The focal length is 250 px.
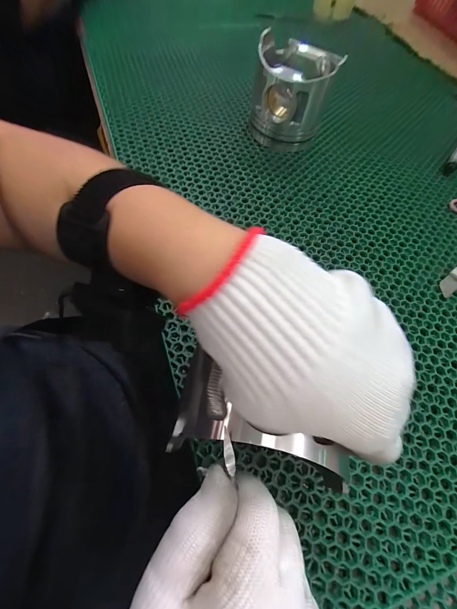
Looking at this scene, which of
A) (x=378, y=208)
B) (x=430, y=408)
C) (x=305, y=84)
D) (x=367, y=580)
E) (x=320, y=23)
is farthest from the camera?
(x=320, y=23)

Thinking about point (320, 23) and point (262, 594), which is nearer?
point (262, 594)

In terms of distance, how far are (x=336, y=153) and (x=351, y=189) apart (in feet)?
0.250

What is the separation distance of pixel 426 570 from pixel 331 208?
1.230 ft

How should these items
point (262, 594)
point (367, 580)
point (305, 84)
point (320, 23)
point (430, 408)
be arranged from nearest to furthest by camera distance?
point (262, 594)
point (367, 580)
point (430, 408)
point (305, 84)
point (320, 23)

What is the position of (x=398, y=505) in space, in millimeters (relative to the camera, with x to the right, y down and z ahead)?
(142, 168, 200)

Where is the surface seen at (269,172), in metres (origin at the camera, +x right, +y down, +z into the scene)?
(0.060, -0.192, 0.373)

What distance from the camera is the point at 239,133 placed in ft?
1.352

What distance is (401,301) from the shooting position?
0.948ft

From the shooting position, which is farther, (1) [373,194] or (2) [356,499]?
(1) [373,194]

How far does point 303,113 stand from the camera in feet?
1.128

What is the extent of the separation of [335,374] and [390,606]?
0.730ft

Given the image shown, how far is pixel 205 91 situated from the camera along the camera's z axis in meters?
0.441

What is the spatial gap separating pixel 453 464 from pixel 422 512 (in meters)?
0.053

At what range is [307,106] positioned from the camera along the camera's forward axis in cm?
34.3

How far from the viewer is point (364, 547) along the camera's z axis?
186 millimetres

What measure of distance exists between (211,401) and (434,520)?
0.739ft

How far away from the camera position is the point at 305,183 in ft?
1.203

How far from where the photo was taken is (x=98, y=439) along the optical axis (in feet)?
0.943

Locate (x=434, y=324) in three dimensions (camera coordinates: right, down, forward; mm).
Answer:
(232, 24, 278)

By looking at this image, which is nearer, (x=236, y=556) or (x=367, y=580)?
(x=236, y=556)

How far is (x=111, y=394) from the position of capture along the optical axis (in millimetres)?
327

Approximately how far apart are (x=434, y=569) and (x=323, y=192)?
0.404 meters
